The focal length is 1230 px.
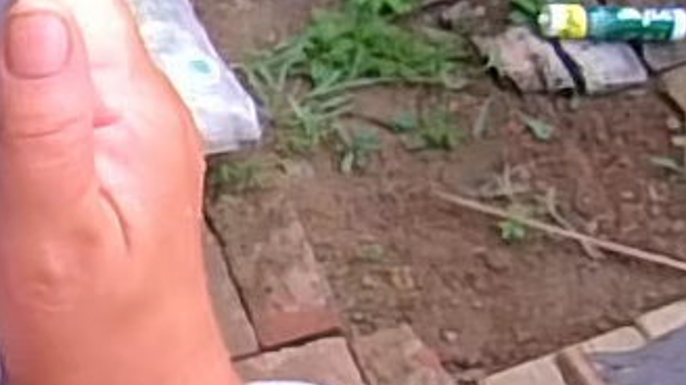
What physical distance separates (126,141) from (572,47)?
4.902ft

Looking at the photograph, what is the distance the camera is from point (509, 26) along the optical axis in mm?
1753

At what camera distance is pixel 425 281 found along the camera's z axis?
151.4 cm

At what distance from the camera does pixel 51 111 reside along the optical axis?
0.27 m

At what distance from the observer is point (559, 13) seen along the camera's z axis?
1.74m

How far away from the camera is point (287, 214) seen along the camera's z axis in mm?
1548

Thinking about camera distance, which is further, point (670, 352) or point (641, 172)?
point (641, 172)

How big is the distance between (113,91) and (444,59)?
142.7 centimetres

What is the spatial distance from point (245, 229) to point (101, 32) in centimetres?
123.1

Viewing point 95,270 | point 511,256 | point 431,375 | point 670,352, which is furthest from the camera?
point 511,256

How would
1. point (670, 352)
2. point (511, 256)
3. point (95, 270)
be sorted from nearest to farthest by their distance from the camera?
point (95, 270) → point (670, 352) → point (511, 256)

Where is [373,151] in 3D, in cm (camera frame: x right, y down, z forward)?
(3.9, -5.4, 162.4)

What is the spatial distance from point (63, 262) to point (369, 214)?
1.29 m

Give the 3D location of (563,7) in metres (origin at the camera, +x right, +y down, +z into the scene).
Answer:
(0.311, -0.261, 1.740)

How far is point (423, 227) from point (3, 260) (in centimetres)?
130.0

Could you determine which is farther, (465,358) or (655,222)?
(655,222)

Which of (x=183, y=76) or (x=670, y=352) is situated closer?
(x=670, y=352)

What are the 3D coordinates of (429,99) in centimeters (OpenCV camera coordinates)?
(11.7, -12.7, 167.4)

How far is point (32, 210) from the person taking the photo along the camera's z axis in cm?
27.8

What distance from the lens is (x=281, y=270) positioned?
1496 millimetres

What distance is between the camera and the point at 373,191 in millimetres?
1592

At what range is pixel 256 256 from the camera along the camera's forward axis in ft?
4.94

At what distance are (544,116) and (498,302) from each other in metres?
0.31
